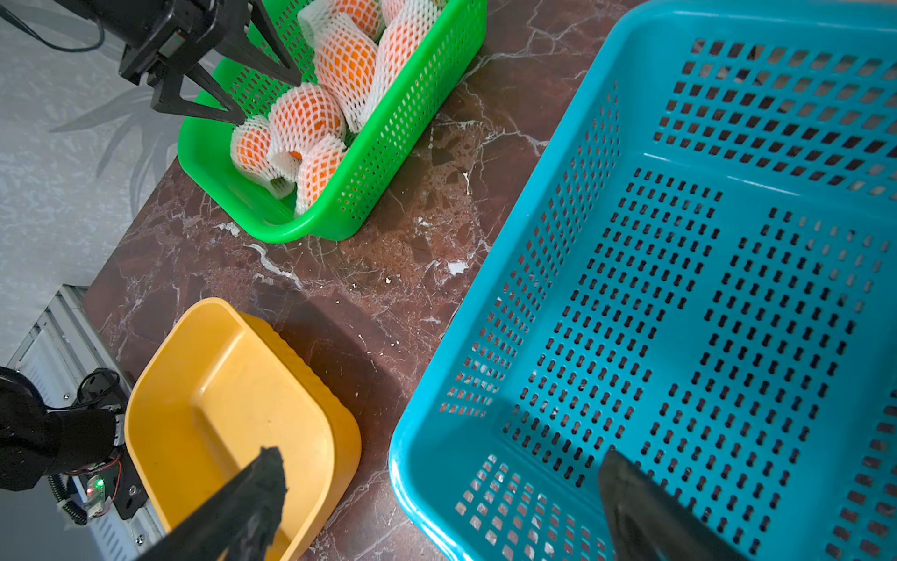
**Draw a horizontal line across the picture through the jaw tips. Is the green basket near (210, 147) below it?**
Nope

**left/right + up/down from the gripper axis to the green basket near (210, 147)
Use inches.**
left 11.0 and up 2.1

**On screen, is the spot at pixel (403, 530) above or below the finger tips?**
Below

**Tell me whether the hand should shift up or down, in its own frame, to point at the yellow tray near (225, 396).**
down

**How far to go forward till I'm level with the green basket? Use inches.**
13.6

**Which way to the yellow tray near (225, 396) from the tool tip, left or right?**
left

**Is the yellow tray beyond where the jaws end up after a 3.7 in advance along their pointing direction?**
Yep

